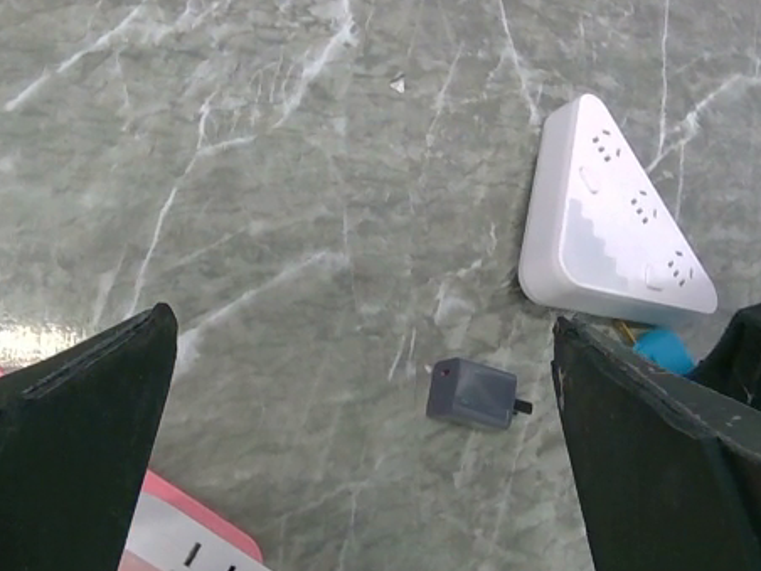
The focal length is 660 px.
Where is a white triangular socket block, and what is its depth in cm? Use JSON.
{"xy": [605, 253], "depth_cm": 34.6}
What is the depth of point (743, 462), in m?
0.070
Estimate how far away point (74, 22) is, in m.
0.309
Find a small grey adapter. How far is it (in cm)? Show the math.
Location: (470, 393)
Edges: (476, 424), (485, 366)
Apparent size = sqrt((485 - 476)^2 + (424 - 366)^2) = 59 px
Actual size: about 2.8 cm
Distance = focal length * actual size / apparent size = 660 * 2.8 / 59 = 31.3 cm
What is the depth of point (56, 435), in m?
0.099
